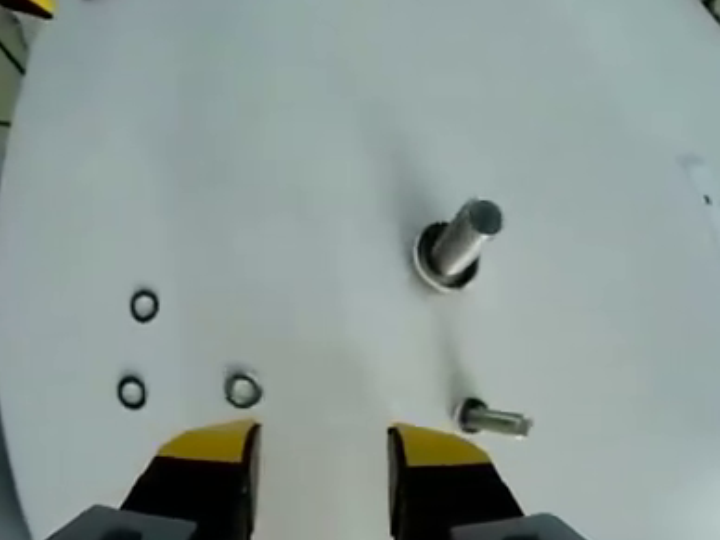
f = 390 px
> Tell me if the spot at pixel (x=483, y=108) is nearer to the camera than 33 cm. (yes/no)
Yes
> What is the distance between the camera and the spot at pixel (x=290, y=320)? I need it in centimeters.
I'd say 19.5 cm.
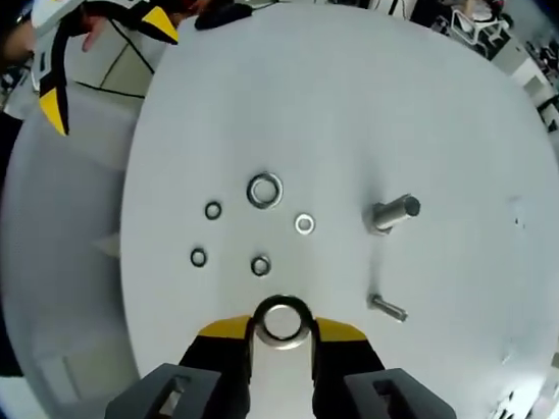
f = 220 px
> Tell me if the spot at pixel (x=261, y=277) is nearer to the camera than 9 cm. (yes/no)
No
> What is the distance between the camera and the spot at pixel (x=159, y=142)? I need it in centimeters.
I'd say 22.6 cm.
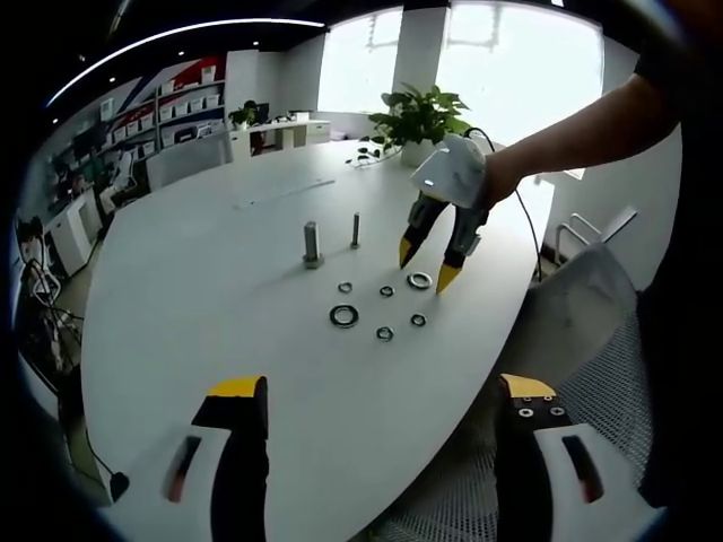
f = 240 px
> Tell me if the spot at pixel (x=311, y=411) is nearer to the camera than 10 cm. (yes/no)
No
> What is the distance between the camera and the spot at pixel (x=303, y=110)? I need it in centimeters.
I'd say 333.9 cm.
